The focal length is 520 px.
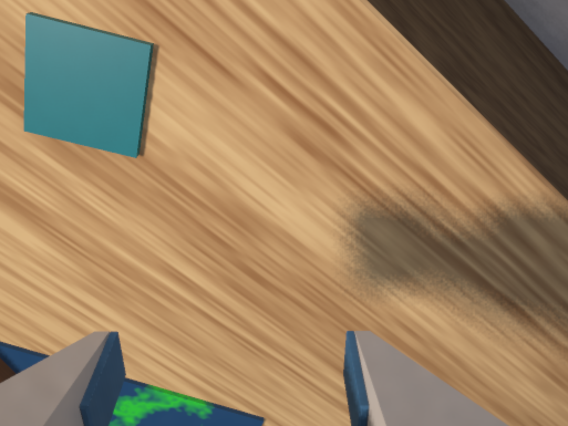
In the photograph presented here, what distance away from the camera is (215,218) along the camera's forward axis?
0.806ft

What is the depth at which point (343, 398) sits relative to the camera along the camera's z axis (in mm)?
297

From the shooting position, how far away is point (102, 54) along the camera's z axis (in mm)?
207

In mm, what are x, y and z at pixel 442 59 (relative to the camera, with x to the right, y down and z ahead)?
(297, -289, 991)

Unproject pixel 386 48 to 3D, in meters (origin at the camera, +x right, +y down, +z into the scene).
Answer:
(0.041, -0.065, 0.208)

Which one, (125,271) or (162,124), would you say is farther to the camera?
(125,271)

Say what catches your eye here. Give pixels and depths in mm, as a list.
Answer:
- tile (85,84): 213 mm

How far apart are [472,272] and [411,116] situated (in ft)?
0.283

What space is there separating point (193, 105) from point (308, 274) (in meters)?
0.099

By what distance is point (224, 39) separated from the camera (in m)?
0.208

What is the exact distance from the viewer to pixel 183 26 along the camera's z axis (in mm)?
206

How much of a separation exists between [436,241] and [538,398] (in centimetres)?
12.1

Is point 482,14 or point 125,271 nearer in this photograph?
point 125,271

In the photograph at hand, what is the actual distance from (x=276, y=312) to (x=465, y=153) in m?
0.121

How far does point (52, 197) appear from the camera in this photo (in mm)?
243

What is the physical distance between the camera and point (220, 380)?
293 mm

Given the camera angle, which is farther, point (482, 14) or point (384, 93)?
point (482, 14)

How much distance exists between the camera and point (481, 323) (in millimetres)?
269
